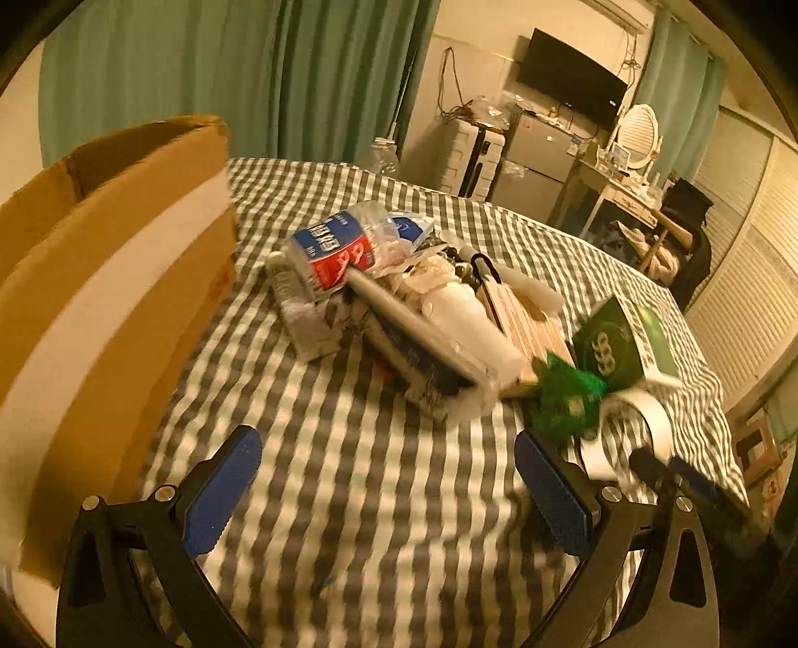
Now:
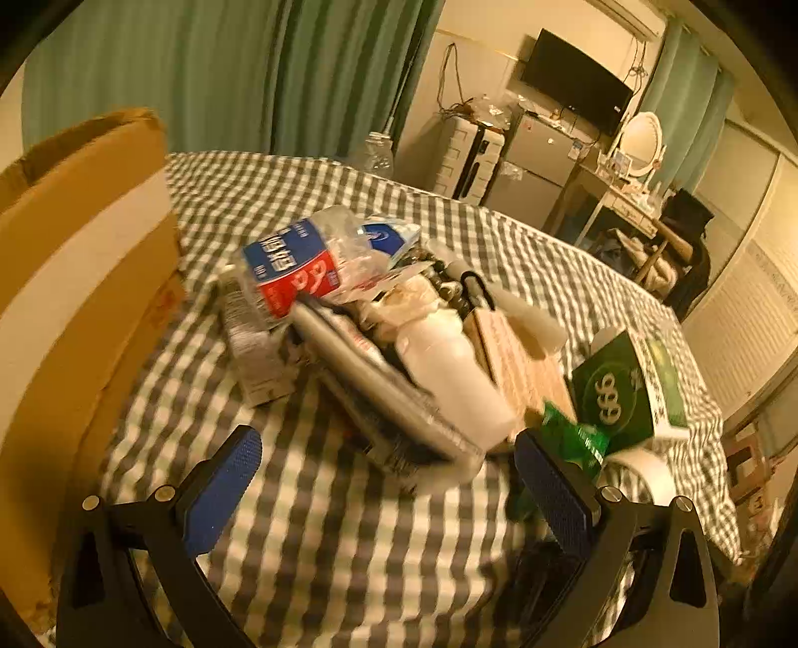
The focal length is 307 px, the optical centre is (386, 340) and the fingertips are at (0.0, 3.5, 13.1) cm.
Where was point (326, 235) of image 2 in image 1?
[363, 223]
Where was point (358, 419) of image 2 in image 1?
[396, 366]
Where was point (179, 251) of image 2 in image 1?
[235, 237]
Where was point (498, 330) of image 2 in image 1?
[505, 297]
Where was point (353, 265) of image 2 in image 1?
[383, 249]
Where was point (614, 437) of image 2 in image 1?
[611, 381]
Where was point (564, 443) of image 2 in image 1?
[565, 380]
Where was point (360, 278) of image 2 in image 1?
[389, 259]
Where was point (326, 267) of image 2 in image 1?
[363, 248]
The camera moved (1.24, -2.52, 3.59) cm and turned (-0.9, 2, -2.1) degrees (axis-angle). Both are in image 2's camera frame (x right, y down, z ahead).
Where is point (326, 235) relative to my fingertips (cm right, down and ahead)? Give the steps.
In image 1: (363, 223)
Lens distortion: small
Without the rotation = (363, 223) rotated by (0.9, -2, 2.1) degrees = (356, 216)
Shift in x = 356 - 326 = 30 px
Pixels from centre = 356 - 386 = -30 px
Depth = (focal length * move right - pixels from centre * move ahead) / shift = (307 * 1.24 - (-30) * 3.59) / 30 = (380.68 - (-107.7)) / 30 = 488.38 / 30 = 16.3 cm
Right of the camera: about -3.4 cm
Down from the camera: about -5.9 cm
From the fingertips = (right, down, depth) - fingertips = (-3.4, -5.9, 16.3) - (0.0, 3.5, 13.1) = (-3.4, -9.4, 3.2) cm
Between the fingers? no
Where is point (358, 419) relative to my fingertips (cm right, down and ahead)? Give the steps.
In image 1: (396, 366)
Lens distortion: small
Without the rotation = (396, 366) rotated by (0.9, -2, 2.1) degrees = (384, 361)
Shift in y = 361 - 419 = -58 px
Pixels from centre = 361 - 340 = 21 px
Depth = (focal length * move down - pixels from centre * move ahead) / shift = (307 * (-2.52) - 21 * 3.59) / (-58) = (-773.64 - 75.39) / (-58) = -849.03 / (-58) = 14.6 cm
Right of the camera: about -1.4 cm
Down from the camera: about 3.9 cm
From the fingertips = (right, down, depth) - fingertips = (-1.4, 3.9, 14.6) - (0.0, 3.5, 13.1) = (-1.4, 0.4, 1.5) cm
Between the fingers? maybe
